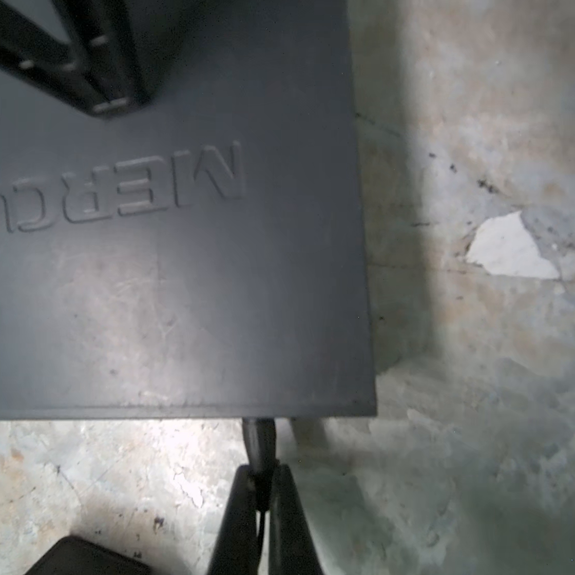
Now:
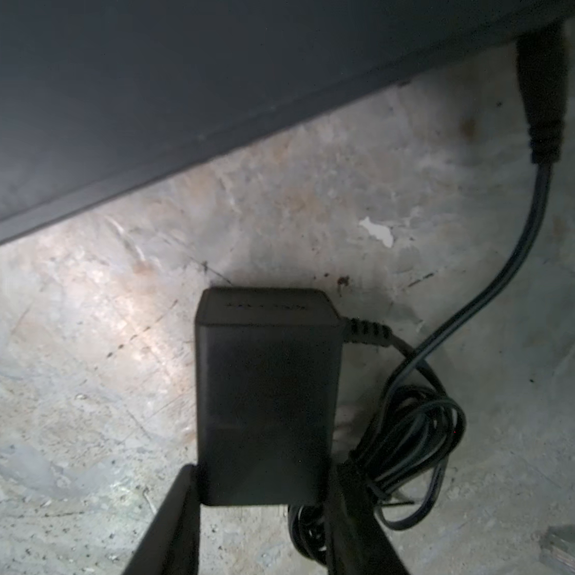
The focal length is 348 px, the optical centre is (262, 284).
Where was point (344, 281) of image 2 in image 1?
[160, 522]
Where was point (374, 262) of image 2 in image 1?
[185, 514]
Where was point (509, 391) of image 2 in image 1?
out of view
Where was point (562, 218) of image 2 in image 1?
[360, 538]
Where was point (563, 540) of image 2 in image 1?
out of view
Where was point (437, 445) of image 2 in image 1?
out of view
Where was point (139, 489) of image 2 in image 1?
out of view
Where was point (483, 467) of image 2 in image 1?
out of view
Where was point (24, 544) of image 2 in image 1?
out of view
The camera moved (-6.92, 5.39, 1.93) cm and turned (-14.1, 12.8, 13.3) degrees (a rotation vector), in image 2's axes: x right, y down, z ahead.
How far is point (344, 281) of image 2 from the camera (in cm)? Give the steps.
Match in image 1: (160, 522)
Lens distortion: small, but non-square pixels can throw off triangulation
Depth ≈ 10.1 cm
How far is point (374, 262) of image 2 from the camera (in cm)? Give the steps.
Match in image 1: (185, 514)
Lens distortion: small, but non-square pixels can throw off triangulation
Depth ≈ 10.0 cm
